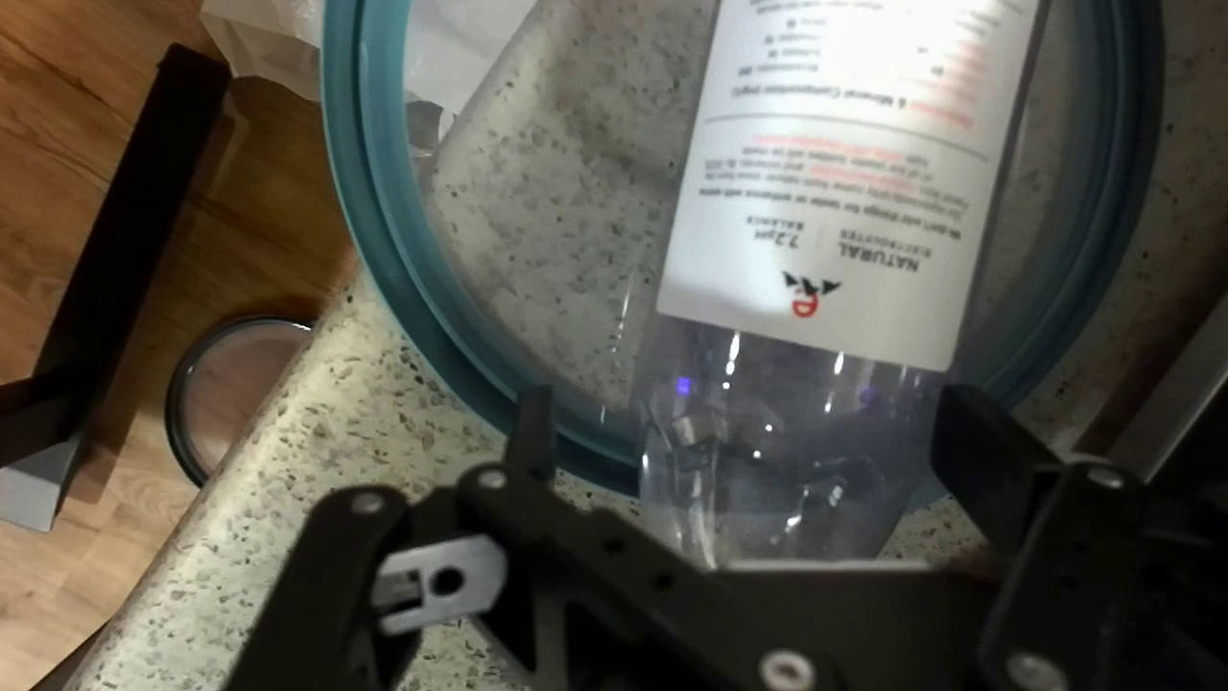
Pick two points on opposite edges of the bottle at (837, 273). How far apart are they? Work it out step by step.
Physical size ≈ 7.1 cm
Endpoints: (670, 236), (966, 303)
Size in pixels = √((966 - 670)² + (303 - 236)²) = 303 px
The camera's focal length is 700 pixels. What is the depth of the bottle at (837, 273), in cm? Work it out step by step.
Depth = focal length · physical size / size in pixels = 700 · 7.1 / 303 = 16.4 cm
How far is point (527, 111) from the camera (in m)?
0.226
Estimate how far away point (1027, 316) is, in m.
0.239
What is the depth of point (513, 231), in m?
0.230
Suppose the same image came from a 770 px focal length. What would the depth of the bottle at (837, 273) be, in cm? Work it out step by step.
Depth = focal length · physical size / size in pixels = 770 · 7.1 / 303 = 18.0 cm
